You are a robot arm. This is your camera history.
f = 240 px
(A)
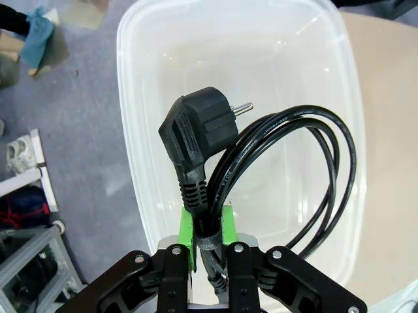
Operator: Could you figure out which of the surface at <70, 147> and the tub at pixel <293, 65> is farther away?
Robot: surface at <70, 147>
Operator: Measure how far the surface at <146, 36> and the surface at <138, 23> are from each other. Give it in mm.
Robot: 31
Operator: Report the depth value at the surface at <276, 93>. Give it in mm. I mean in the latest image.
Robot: 284
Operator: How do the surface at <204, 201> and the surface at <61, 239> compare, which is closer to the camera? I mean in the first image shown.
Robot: surface at <204, 201>
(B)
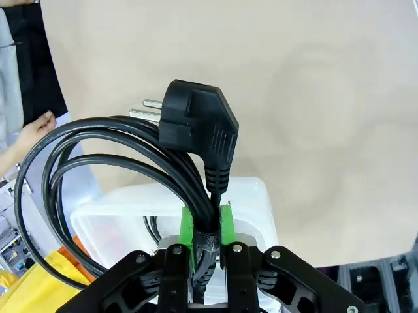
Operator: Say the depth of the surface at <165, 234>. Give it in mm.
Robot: 425
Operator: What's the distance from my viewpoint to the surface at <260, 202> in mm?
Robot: 262
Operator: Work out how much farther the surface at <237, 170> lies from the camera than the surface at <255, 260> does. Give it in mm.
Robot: 240
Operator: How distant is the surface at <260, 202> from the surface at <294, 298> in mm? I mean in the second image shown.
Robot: 176
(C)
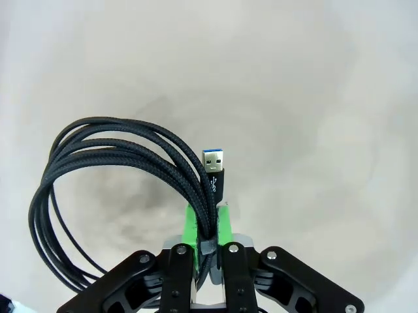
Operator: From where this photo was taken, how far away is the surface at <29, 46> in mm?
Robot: 162
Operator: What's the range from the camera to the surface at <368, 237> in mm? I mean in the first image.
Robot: 344
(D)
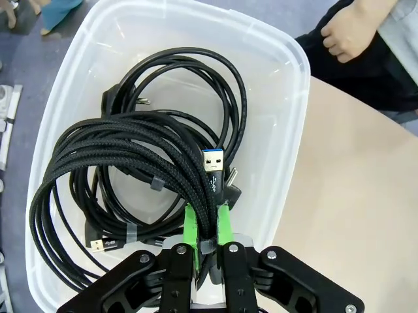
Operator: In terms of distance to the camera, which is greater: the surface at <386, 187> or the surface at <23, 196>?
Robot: surface at <23, 196>
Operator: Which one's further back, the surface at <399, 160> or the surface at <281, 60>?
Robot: surface at <399, 160>
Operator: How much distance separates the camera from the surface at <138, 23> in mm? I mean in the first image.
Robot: 182
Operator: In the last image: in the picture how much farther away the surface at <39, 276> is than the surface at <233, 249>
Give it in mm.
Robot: 68
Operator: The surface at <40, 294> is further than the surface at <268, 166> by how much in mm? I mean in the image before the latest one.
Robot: 43
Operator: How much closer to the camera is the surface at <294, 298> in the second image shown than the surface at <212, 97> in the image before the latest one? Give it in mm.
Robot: 97
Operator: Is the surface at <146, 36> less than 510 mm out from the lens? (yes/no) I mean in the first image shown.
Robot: yes
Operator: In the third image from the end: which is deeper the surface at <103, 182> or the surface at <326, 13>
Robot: surface at <103, 182>
